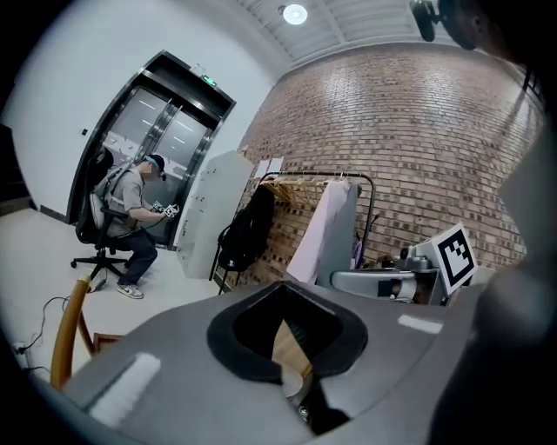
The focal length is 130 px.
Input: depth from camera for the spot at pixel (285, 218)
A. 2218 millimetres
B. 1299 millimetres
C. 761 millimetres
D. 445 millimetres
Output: B.
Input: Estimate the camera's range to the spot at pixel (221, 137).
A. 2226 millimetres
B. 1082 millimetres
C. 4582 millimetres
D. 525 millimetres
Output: A.
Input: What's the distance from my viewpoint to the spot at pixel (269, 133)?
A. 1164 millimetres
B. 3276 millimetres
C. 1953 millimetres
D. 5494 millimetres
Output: C.
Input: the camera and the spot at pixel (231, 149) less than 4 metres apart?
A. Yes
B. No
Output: A.
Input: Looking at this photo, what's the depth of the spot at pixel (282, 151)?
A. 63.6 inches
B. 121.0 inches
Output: A.
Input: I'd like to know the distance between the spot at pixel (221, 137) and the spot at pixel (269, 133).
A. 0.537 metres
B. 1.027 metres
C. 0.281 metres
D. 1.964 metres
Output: B.
